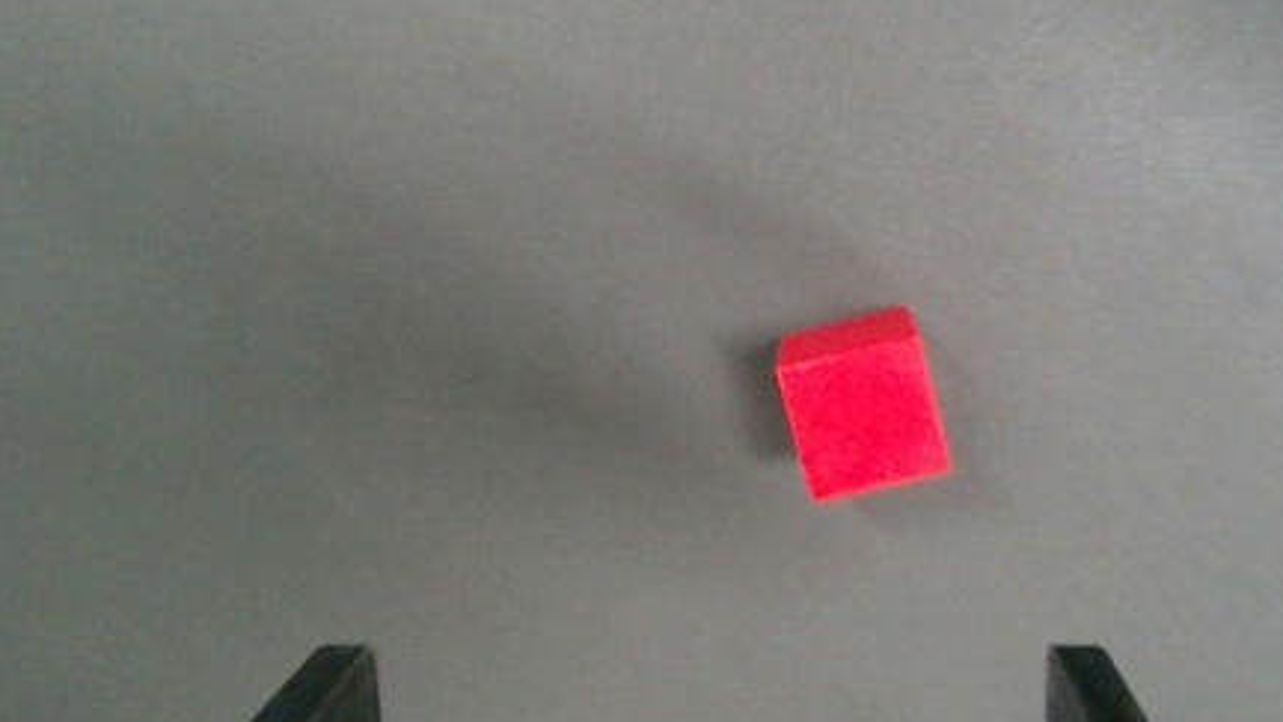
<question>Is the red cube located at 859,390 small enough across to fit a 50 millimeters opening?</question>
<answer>yep</answer>
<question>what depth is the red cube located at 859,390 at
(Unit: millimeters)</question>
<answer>around 278 millimeters</answer>
